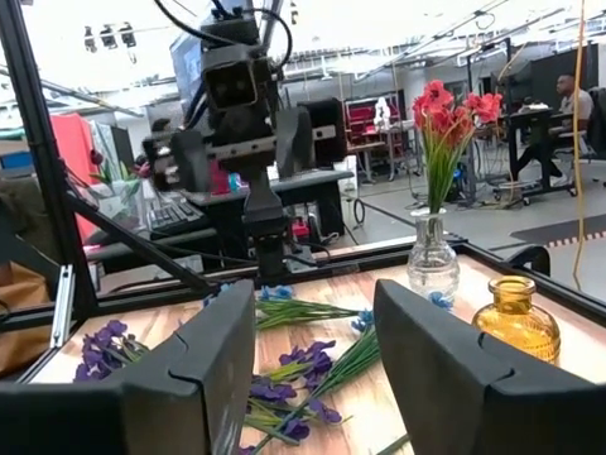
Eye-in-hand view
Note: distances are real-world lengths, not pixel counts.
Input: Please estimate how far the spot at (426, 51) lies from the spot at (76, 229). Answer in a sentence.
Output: The 3D distance between the spot at (426, 51) and the spot at (76, 229) comes to 491.2cm.
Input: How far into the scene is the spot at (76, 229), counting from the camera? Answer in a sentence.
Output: The spot at (76, 229) sits 77.0cm from the camera.
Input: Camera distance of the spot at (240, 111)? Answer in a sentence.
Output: The camera sees the spot at (240, 111) at a depth of 37.3cm.
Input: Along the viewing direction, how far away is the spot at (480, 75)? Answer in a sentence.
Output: The camera depth at the spot at (480, 75) is 485.2cm.
